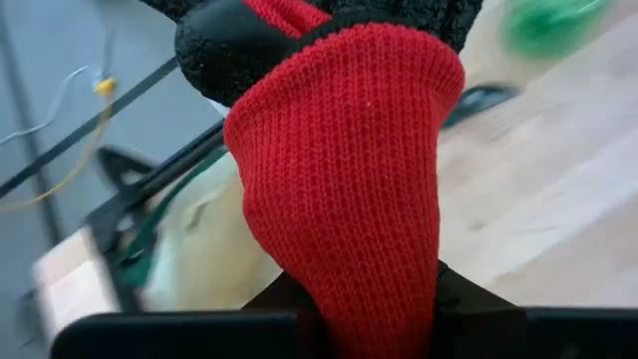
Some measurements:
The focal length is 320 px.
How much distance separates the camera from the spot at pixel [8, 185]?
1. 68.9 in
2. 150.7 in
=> 1.
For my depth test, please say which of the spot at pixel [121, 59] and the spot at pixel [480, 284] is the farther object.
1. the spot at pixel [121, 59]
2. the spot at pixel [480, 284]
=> 1.
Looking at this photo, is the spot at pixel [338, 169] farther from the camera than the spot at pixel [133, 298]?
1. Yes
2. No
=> 2.
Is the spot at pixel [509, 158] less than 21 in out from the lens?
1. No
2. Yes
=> 2.
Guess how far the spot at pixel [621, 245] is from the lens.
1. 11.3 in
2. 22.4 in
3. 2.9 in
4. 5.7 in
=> 1.
